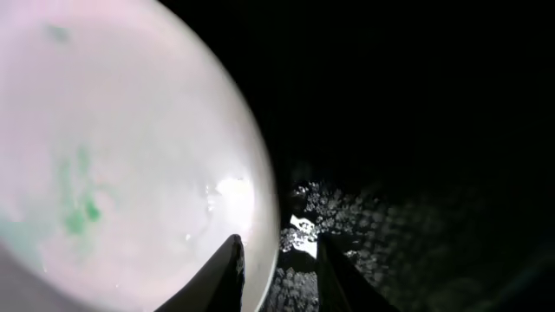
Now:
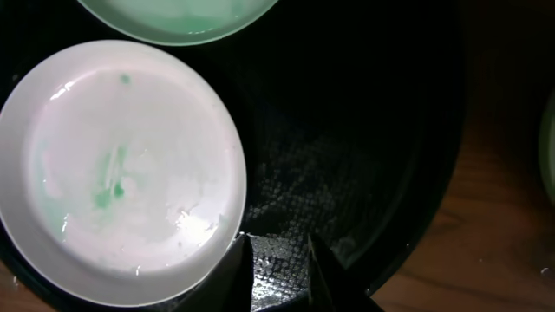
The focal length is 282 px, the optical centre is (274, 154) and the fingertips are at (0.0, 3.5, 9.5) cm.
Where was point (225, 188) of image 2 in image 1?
[245, 206]
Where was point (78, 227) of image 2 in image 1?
[55, 258]
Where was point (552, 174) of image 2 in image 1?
out of view
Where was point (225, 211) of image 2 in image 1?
[249, 237]
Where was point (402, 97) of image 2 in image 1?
out of view
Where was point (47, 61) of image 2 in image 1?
out of view
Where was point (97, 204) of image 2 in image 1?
[70, 229]
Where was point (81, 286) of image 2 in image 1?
out of view
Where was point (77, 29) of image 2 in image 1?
out of view
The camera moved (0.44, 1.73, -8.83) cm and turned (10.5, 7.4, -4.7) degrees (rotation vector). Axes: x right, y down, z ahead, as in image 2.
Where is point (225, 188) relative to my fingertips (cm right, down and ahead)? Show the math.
In image 1: (245, 206)
Lens distortion: small
Corrected for the turn = (245, 206) rotated by (-10.5, -7.4, 4.7) degrees = (198, 260)
Shift in y = 260 - 188 = 72 px
Pixels from centre = 260 - 154 = 106 px
Depth = (focal length * move down - pixels from centre * move ahead) / shift = (282 * 1.73 - 106 * (-8.83)) / 72 = (487.86 - (-935.98)) / 72 = 1423.84 / 72 = 19.8 cm
Right of the camera = (x - centre x) * depth / focal length = (225 - 274) * 19.8 / 282 = -3.4 cm
Down from the camera = (y - centre y) * depth / focal length = (188 - 154) * 19.8 / 282 = 2.4 cm
From the fingertips = (right, down, depth) - fingertips = (-3.4, 2.4, 19.8) - (0.0, 3.5, 9.5) = (-3.4, -1.1, 10.3) cm
Would closing now pinch that exact spot? no
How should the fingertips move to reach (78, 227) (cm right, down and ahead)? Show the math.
In image 1: (55, 258)
Lens distortion: small
Corrected for the turn = (55, 258) rotated by (-10.5, -7.4, 4.7) degrees = (-48, 316)
Shift in x = -48 - 78 = -126 px
Pixels from centre = -48 - 274 = -322 px
Depth = (focal length * move right - pixels from centre * move ahead) / shift = (282 * 0.44 - (-322) * (-8.83)) / (-126) = (124.08 - 2843.26) / (-126) = -2719.18 / (-126) = 21.6 cm
Right of the camera: about -15.2 cm
Down from the camera: about 5.6 cm
From the fingertips = (right, down, depth) - fingertips = (-15.2, 5.6, 21.6) - (0.0, 3.5, 9.5) = (-15.2, 2.1, 12.1) cm
Would closing now pinch that exact spot? no
